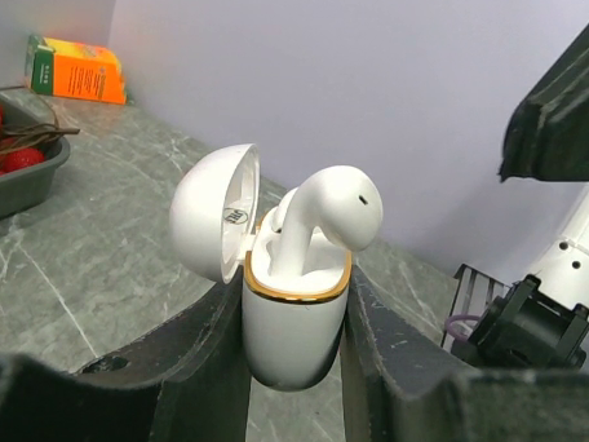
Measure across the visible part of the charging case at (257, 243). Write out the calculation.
Actual size ≈ 5.1 cm
Edges: (204, 158), (332, 362)
Apparent size = √((332 − 204)² + (362 − 158)²) = 241 px
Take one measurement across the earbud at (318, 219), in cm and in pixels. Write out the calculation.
Actual size ≈ 2.1 cm
Edges: (280, 235), (379, 194)
Apparent size = √((379 − 280)² + (235 − 194)²) = 107 px
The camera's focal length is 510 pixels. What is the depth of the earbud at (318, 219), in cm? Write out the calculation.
Depth = focal length × actual size / apparent size = 510 × 2.1 / 107 = 10.0 cm
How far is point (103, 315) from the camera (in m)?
0.45
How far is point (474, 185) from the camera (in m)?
0.73
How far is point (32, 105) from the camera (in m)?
0.73
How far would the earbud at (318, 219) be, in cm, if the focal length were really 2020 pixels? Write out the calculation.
Depth = focal length × actual size / apparent size = 2020 × 2.1 / 107 = 39.6 cm
